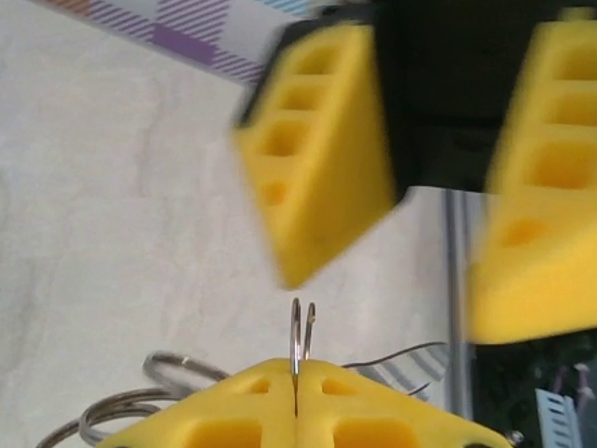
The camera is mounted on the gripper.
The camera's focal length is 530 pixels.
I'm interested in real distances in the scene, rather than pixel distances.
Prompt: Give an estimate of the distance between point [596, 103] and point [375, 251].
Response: 0.494 m

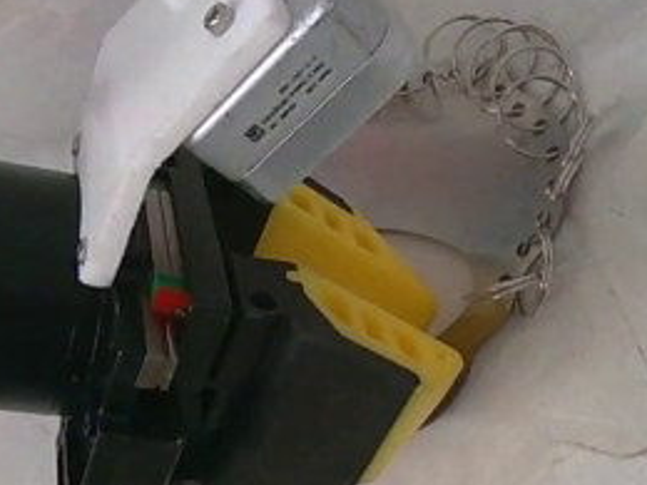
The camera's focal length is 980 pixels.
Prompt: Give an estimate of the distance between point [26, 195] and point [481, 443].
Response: 0.135 m

